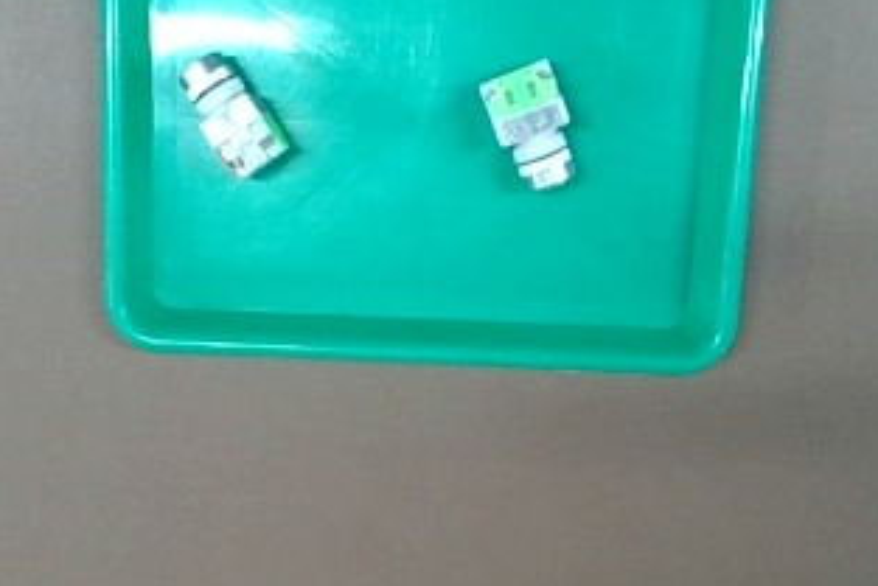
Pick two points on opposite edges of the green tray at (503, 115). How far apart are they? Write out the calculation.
Physical size ≈ 33.6 cm
Edges: (104, 103), (755, 124)
Size in pixels = √((755 - 104)² + (124 - 103)²) = 651 px
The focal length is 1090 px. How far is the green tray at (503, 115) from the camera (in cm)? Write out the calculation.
Distance = focal length × physical size / size in pixels = 1090 × 33.6 / 651 = 56.3 cm
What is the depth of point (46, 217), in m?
0.608
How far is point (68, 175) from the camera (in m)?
0.602
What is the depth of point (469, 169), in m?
0.589
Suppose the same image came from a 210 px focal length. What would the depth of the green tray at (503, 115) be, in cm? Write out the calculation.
Distance = focal length × physical size / size in pixels = 210 × 33.6 / 651 = 10.8 cm
